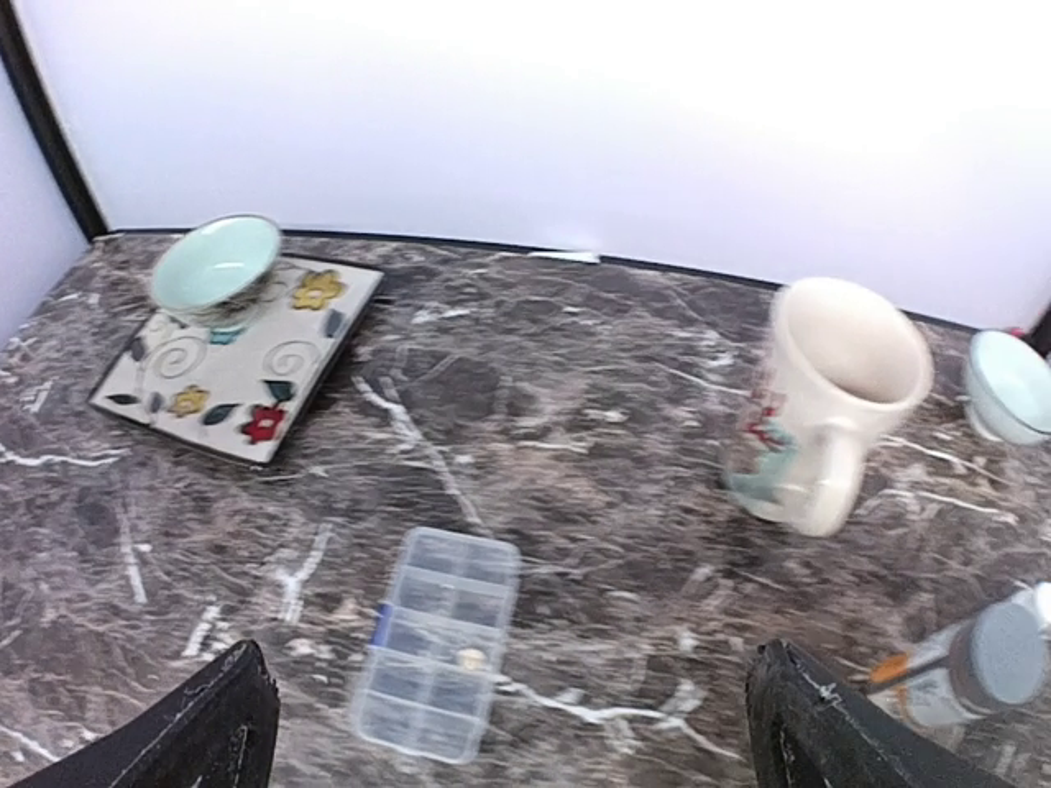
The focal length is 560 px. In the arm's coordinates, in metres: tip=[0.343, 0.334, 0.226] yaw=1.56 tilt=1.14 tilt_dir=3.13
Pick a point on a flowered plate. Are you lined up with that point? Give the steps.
Flowered plate: pixel (227, 393)
Where the gripper would land, going straight down: (515, 751)
Offset right in the image ≈ -0.220 m
Offset up in the image ≈ 0.237 m
Image right, in the arm's axes = (cos(yaw), sin(yaw)) = (cos(1.56), sin(1.56)) = (0.011, 1.000)
Image up, in the arm's axes = (-sin(yaw), cos(yaw)) = (-1.000, 0.011)
Move = offset right * image right + offset up * image up = -0.220 * (0.011, 1.000) + 0.237 * (-1.000, 0.011) = (-0.239, -0.217) m
Target = tip + move = (0.343, 0.334) + (-0.239, -0.217) = (0.104, 0.117) m
Distance to move = sqrt((-0.239)^2 + (-0.217)^2) = 0.323 m
Lined up (within 0.02 m)? 0.323 >= 0.02, so no
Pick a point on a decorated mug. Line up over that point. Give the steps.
Decorated mug: pixel (848, 368)
Where the gripper would land, going straight down: (515, 751)
Offset right in the image ≈ 0.193 m
Offset up in the image ≈ 0.173 m
Image right, in the arm's axes = (cos(yaw), sin(yaw)) = (cos(1.56), sin(1.56)) = (0.011, 1.000)
Image up, in the arm's axes = (-sin(yaw), cos(yaw)) = (-1.000, 0.011)
Move = offset right * image right + offset up * image up = 0.193 * (0.011, 1.000) + 0.173 * (-1.000, 0.011) = (-0.171, 0.195) m
Target = tip + move = (0.343, 0.334) + (-0.171, 0.195) = (0.172, 0.529) m
Distance to move = sqrt((-0.171)^2 + 0.195^2) = 0.259 m
Lined up before the move (within 0.02 m)? 0.259 >= 0.02, so no
